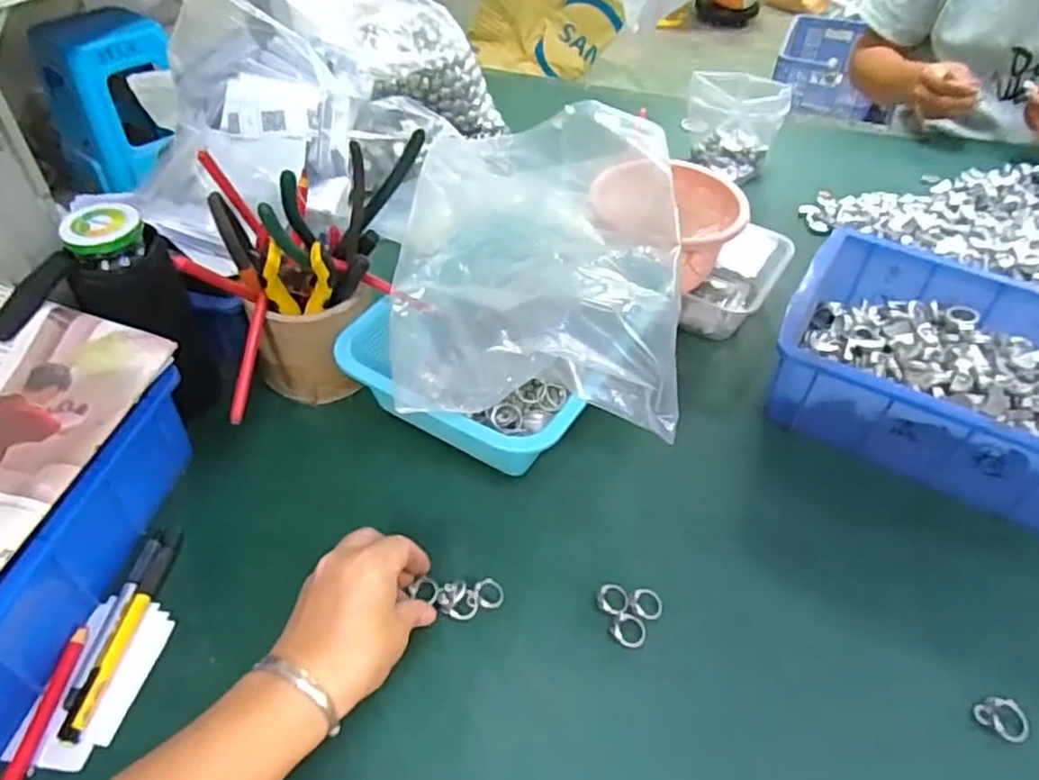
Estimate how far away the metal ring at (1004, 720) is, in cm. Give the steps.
Opposite edges: (973, 705), (1028, 739)
Real size across the line of sight: about 3.9 cm
Size in pixels = sqrt((1028 - 973)^2 + (739 - 705)^2) = 65 px
Focal length: about 670 px
Distance = focal length * real size / size in pixels = 670 * 3.9 / 65 = 40.2 cm
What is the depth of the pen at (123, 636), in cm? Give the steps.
Opposite edges: (170, 531), (63, 741)
Real size across the line of sight: about 14.9 cm
Size in pixels = sqrt((170 - 63)^2 + (741 - 531)^2) = 236 px
Distance = focal length * real size / size in pixels = 670 * 14.9 / 236 = 42.3 cm
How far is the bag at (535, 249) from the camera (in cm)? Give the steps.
Opposite edges: (597, 101), (597, 407)
Real size across the line of sight: about 24.6 cm
Size in pixels = 407 - 101 = 306 px
Distance = focal length * real size / size in pixels = 670 * 24.6 / 306 = 53.9 cm
